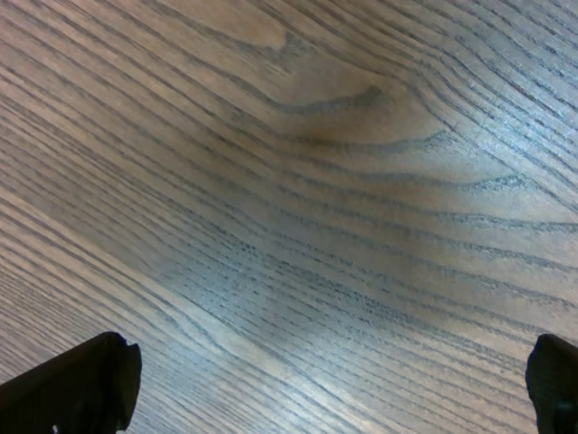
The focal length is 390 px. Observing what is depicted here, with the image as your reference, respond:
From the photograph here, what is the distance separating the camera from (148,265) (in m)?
0.18

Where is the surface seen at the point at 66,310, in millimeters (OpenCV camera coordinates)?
(-106, 45, 196)

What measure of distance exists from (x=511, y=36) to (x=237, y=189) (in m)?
0.11

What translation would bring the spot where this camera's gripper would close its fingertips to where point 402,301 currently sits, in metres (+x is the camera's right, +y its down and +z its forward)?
(0.041, 0.001, 0.064)

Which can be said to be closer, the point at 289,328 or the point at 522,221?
the point at 522,221

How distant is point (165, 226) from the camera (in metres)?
0.17

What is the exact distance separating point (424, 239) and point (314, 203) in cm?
4.5

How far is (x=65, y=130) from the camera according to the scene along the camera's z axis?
6.57 inches

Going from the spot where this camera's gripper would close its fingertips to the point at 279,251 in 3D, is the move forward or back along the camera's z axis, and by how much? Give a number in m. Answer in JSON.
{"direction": "forward", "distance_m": 0.068}

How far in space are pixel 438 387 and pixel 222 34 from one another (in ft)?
0.55

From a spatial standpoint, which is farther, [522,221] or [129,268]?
[129,268]

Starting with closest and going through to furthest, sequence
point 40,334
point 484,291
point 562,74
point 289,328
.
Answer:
1. point 562,74
2. point 484,291
3. point 289,328
4. point 40,334

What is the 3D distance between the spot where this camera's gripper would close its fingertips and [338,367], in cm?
8.7

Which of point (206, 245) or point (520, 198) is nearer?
point (520, 198)

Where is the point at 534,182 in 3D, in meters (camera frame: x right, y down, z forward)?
(0.089, -0.013, 0.135)

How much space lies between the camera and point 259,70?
14.3 centimetres

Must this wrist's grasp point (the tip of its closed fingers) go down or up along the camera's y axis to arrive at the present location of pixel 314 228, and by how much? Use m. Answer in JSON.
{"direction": "up", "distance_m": 0.029}

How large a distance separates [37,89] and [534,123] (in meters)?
0.19

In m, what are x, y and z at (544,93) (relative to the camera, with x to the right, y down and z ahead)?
(0.087, -0.042, 0.126)

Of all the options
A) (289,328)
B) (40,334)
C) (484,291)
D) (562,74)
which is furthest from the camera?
(40,334)

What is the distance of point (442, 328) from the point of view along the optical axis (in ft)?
0.52

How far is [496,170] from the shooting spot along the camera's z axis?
0.14 meters

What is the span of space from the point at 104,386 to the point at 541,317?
0.505 feet

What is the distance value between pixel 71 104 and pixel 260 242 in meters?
0.09

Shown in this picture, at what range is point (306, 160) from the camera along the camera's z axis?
0.15 m

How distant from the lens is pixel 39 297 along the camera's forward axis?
197 millimetres

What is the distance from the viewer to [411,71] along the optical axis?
0.13m
